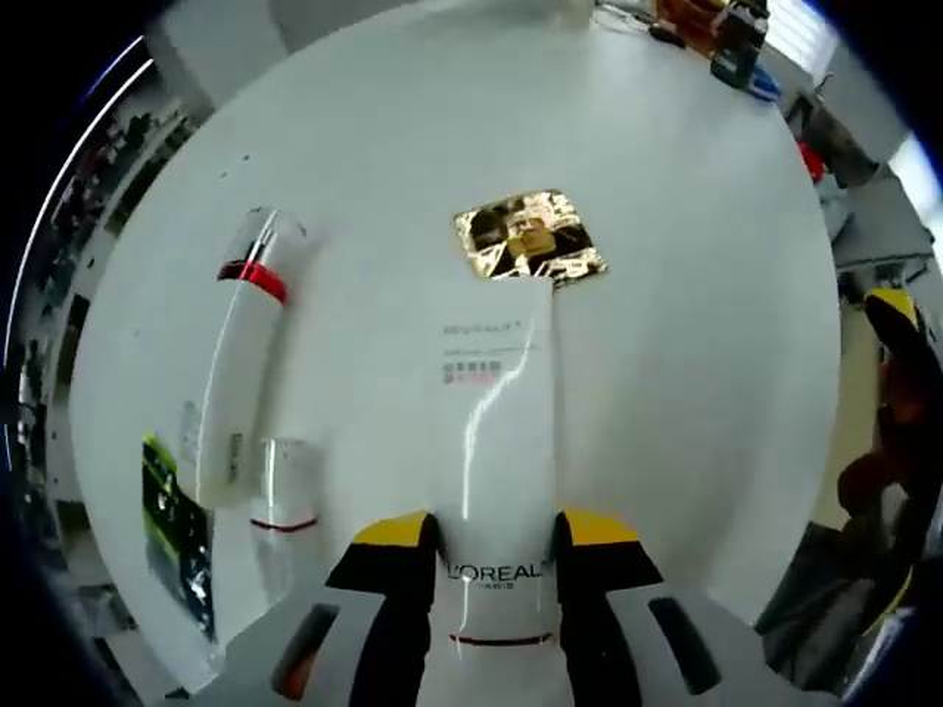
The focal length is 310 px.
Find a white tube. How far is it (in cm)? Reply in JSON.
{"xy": [492, 398], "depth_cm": 11.1}
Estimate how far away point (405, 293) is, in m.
0.149
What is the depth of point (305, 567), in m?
0.112
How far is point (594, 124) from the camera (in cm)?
17.6
